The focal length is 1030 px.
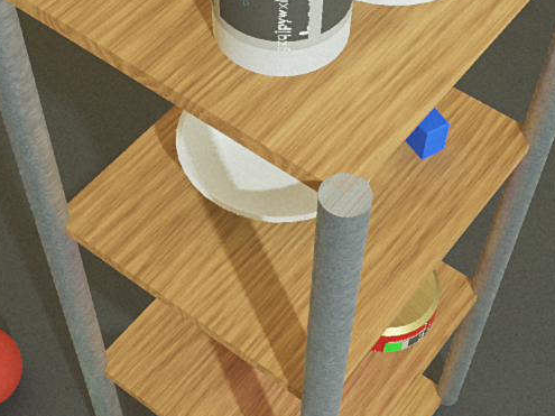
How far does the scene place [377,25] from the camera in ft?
1.46

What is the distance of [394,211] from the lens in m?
0.62

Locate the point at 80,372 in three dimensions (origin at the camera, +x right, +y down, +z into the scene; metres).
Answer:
(-0.190, 0.159, 0.994)

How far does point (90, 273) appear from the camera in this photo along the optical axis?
1.06 m

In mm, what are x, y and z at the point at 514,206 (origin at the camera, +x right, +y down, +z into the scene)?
(163, -1, 712)

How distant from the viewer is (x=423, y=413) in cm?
96.6

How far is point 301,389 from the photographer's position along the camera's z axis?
0.56m

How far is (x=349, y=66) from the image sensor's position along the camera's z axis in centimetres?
43.0

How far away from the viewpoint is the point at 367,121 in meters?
0.41

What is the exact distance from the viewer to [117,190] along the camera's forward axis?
63.1 cm

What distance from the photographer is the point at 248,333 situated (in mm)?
575

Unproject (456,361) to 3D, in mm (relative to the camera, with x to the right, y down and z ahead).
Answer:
(158, 135, 907)
